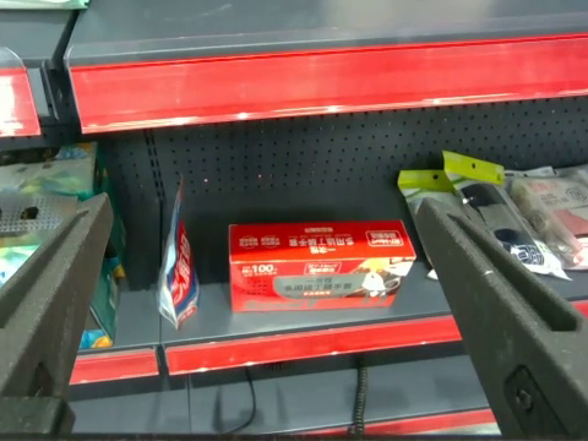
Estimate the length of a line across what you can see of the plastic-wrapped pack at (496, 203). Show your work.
Physical size ≈ 23.4 cm
Edges: (463, 156), (547, 274)
Size in pixels = √((547 - 463)² + (274 - 156)²) = 145 px
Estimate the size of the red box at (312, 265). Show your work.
Physical size ≈ 23.5 cm
Edges: (231, 268), (412, 262)
Size in pixels = √((412 - 231)² + (268 - 262)²) = 181 px
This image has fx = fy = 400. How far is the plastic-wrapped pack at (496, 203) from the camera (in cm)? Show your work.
Distance = focal length · physical size / size in pixels = 400 · 23.4 / 145 = 64.6 cm
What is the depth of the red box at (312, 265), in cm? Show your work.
Distance = focal length · physical size / size in pixels = 400 · 23.5 / 181 = 51.9 cm
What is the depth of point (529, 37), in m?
0.26
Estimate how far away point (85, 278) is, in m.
0.11
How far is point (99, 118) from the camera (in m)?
0.25
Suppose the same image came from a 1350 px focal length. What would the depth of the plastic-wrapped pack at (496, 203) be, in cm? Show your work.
Distance = focal length · physical size / size in pixels = 1350 · 23.4 / 145 = 217.9 cm
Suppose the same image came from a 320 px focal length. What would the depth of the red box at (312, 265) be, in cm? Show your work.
Distance = focal length · physical size / size in pixels = 320 · 23.5 / 181 = 41.5 cm
